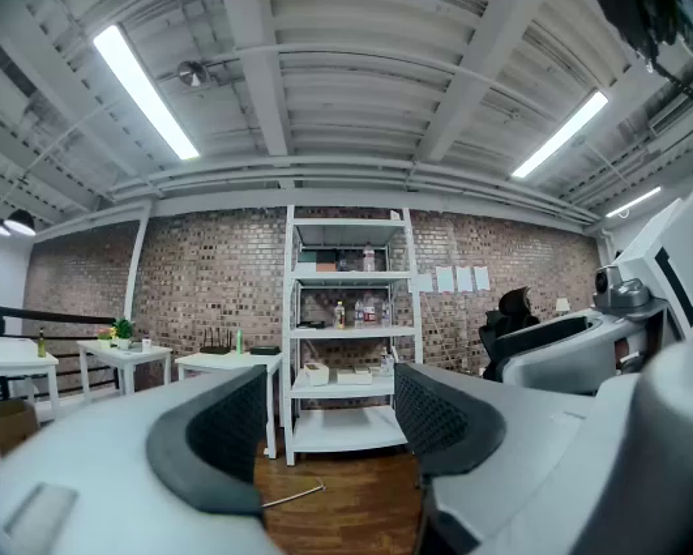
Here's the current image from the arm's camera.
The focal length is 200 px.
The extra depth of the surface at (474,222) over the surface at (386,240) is 0.42 meters.
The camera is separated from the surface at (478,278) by 2.21 meters.
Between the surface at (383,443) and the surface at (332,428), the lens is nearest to the surface at (383,443).
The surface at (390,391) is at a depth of 1.27 meters.
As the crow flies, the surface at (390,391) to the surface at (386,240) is 1.36 meters.
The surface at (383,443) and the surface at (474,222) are 2.71 meters apart.
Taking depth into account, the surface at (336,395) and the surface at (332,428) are 0.45 meters apart.
